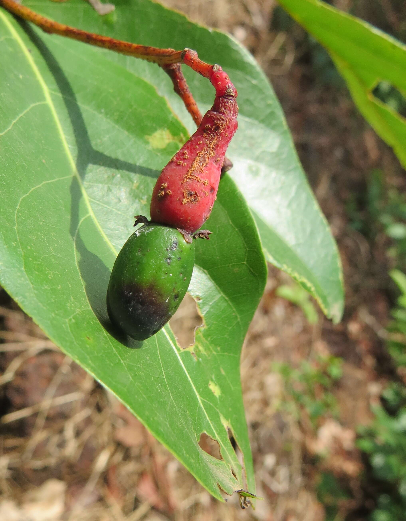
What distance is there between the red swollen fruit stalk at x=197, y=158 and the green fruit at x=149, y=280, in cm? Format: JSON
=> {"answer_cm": 1.6}
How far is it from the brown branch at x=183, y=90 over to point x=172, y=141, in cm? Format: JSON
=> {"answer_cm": 1.1}
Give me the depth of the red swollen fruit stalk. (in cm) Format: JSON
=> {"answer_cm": 7.8}
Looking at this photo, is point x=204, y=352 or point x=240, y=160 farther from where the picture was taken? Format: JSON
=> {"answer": "point x=240, y=160"}
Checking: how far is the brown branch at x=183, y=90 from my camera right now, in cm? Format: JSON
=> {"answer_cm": 9.0}
